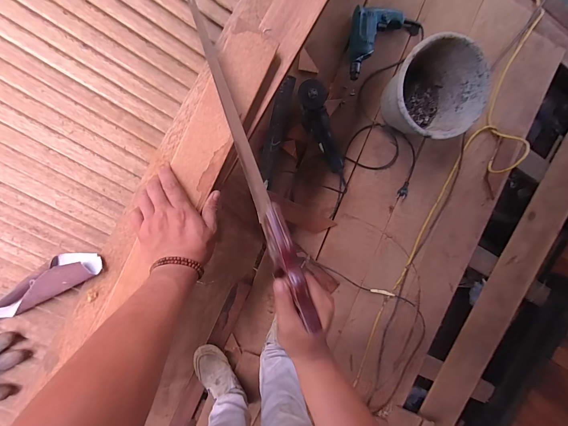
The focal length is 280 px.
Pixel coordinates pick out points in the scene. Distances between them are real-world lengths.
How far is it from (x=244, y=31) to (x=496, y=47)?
108.5cm

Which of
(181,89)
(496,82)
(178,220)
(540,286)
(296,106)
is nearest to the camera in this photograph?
(178,220)

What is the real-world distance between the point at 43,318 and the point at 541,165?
1533 mm

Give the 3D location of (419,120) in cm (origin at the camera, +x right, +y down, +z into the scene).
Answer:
(47.1, -32.0, 97.3)

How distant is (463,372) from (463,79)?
3.684 feet

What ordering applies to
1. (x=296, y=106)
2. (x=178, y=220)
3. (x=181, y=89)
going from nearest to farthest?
(x=178, y=220) < (x=181, y=89) < (x=296, y=106)

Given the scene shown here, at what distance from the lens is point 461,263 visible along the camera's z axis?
106.6 centimetres

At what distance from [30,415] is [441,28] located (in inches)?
49.98

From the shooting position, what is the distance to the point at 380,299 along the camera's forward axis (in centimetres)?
105.7

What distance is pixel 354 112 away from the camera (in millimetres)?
939

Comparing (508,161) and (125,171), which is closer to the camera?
(125,171)

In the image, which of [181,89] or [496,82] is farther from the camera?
[496,82]

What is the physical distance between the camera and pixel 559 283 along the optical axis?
1102 millimetres

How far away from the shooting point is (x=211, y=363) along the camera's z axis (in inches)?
37.67

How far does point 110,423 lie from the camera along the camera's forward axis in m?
0.19

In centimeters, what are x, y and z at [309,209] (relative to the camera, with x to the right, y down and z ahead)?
(8.6, -1.0, 95.5)

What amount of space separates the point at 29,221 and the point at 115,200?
0.12m

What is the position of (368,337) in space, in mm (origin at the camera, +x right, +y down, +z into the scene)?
(325, 479, 1072)

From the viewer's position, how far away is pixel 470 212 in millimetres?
1050

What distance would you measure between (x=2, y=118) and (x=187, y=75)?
26.0 cm

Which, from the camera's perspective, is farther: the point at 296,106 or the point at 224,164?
the point at 296,106

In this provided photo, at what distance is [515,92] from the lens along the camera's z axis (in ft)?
3.37

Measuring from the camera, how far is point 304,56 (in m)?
0.88
